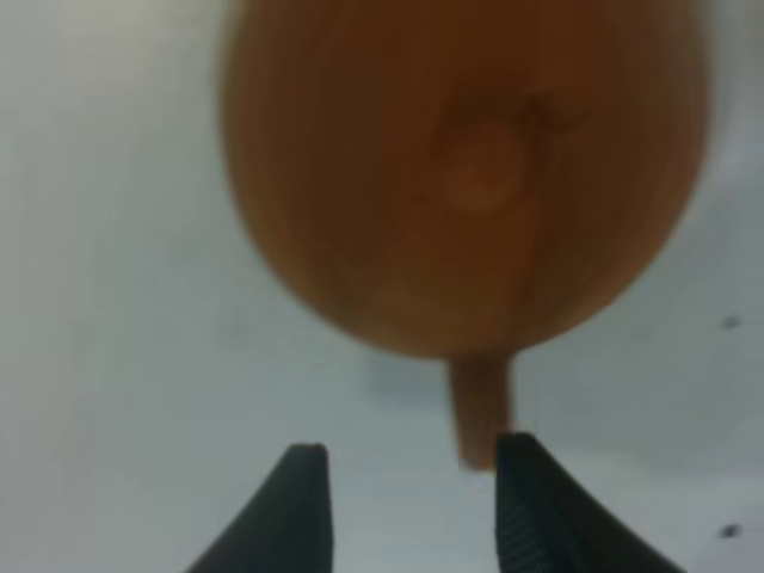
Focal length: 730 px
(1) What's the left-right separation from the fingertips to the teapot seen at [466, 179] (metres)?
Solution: 0.020 metres right
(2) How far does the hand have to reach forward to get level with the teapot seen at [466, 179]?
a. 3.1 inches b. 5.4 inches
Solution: a. 3.1 inches
